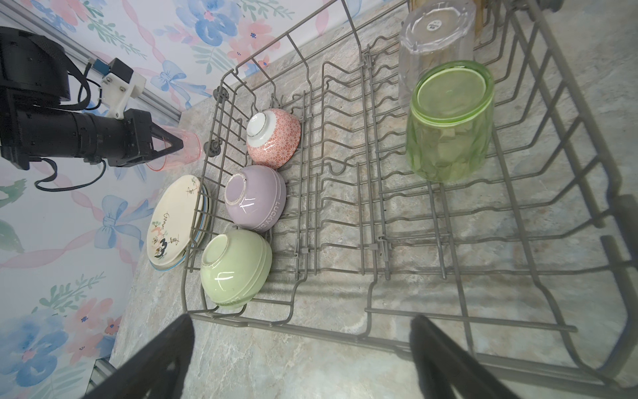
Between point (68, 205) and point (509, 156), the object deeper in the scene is point (68, 205).
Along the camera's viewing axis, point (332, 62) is 0.434 metres out.
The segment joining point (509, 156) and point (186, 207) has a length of 0.569 metres.
